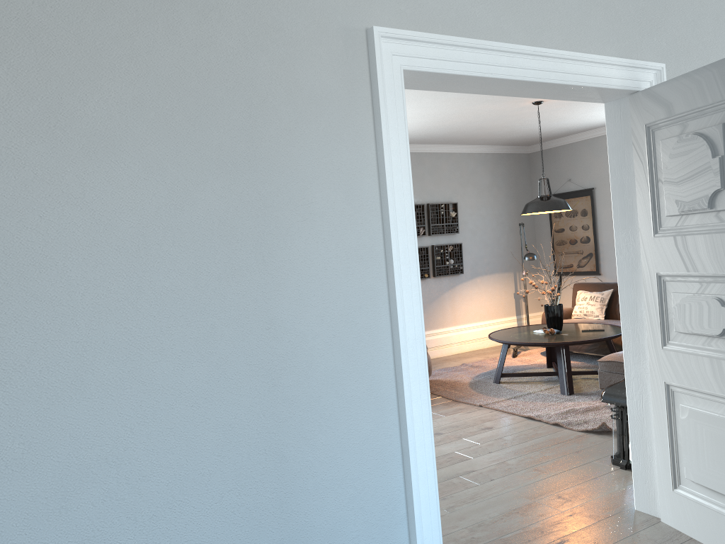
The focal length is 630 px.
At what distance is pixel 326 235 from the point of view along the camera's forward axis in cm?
210

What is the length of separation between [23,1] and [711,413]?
292 centimetres

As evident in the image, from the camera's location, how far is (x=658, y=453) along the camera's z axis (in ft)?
9.93

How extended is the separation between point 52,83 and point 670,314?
2.65 metres

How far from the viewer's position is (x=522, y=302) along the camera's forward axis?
8.92 meters

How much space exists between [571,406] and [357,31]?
13.1 ft

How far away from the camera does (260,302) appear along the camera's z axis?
198 cm

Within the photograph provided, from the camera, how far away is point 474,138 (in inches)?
311

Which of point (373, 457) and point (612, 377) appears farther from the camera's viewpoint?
point (612, 377)

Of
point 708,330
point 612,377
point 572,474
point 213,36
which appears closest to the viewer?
point 213,36

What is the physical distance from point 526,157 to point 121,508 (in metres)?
8.19

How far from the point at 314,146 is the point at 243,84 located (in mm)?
299

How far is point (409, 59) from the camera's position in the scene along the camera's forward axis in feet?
7.45

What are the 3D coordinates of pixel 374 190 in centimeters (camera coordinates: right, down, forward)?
(4, -27, 220)

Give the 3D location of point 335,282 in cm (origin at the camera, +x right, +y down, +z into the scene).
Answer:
(-9, 5, 211)

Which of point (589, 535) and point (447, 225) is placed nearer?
point (589, 535)

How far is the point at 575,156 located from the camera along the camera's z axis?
27.4 feet

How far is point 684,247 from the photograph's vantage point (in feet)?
9.03

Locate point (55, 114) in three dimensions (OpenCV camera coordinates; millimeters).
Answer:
(-827, -414, 1693)

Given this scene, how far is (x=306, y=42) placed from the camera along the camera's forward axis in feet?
6.82

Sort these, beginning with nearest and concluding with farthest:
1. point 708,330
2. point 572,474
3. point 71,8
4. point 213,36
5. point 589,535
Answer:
point 71,8, point 213,36, point 708,330, point 589,535, point 572,474

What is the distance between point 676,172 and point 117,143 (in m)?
2.28

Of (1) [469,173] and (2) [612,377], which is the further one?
(1) [469,173]
